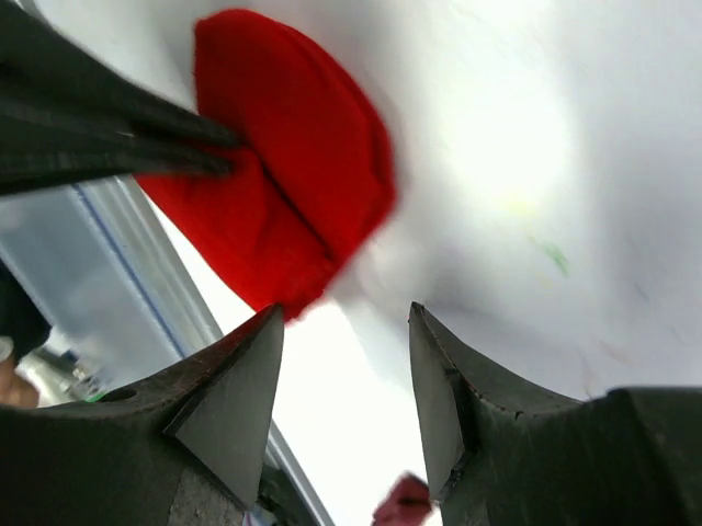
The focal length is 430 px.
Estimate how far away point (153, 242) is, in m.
0.267
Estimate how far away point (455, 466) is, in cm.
7.5
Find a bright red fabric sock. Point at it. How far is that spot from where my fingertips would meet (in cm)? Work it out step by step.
Where the fingertips would meet: at (344, 314), depth ≈ 14.9 cm
Bright red fabric sock: at (276, 227), depth ≈ 14.5 cm
Forward = object depth - fingertip depth = 14.5 - 14.9 = -0.4 cm
Right of the fingertips ≈ -2.3 cm
Down from the fingertips ≈ -3.0 cm
Distance = sqrt(forward^2 + right^2 + down^2) = sqrt((-0.4)^2 + (-2.3)^2 + (-3.0)^2) = 3.8 cm
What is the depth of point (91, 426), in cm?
4.6
